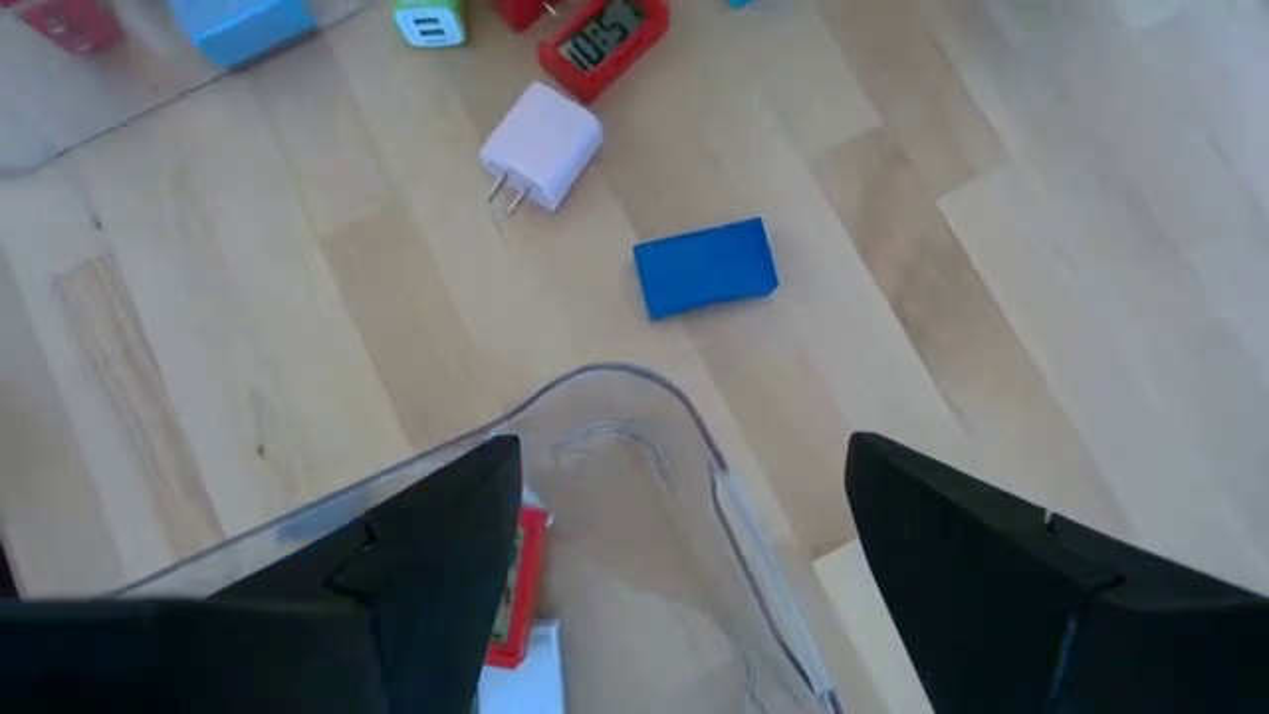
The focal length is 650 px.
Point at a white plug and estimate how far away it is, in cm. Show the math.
Position in the image: (544, 141)
Edge pixels: (513, 187), (571, 102)
Span in pixels = sqrt((571 - 513)**2 + (187 - 102)**2) = 103 px
True span ~ 4.8 cm
Depth = focal length * true span / span in pixels = 650 * 4.8 / 103 = 30.3 cm
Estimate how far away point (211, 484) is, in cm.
30.0
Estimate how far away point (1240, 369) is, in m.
0.307
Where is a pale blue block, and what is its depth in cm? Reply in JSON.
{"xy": [234, 30], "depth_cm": 31.0}
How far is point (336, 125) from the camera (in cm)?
32.8
